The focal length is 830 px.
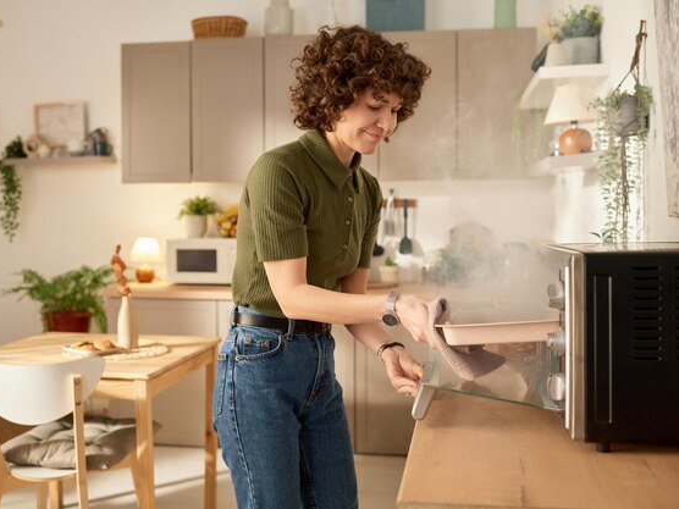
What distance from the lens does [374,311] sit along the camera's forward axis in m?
1.44

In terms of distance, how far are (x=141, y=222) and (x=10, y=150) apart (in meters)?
0.87

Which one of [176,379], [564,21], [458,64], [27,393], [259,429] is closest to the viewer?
[259,429]

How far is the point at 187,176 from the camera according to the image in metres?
4.43

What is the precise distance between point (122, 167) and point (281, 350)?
10.0 feet

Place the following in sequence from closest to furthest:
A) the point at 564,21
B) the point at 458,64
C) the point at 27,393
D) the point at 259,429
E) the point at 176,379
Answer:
the point at 259,429
the point at 27,393
the point at 176,379
the point at 564,21
the point at 458,64

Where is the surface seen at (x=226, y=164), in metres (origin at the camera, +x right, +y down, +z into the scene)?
(-0.60, -0.48, 4.39)

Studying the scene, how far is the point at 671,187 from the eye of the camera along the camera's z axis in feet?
6.37

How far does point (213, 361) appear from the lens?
3.19 meters

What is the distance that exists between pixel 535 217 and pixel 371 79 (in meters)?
2.95

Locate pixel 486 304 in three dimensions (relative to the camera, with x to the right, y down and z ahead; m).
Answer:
(0.27, 0.09, 1.56)

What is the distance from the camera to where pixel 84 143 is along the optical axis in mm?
4785

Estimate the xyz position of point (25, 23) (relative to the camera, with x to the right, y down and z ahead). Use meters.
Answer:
(-1.86, -1.37, 4.89)

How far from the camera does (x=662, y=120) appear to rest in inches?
80.5

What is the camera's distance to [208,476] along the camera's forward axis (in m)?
3.18

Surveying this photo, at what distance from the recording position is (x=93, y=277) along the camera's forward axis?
459 centimetres

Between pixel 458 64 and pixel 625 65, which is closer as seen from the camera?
pixel 625 65

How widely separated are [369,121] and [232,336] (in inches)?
20.9

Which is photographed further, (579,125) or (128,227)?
(128,227)

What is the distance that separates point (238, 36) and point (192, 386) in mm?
1866

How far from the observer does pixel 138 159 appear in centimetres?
446

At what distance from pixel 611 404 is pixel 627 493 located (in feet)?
0.60

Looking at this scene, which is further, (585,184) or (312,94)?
(585,184)
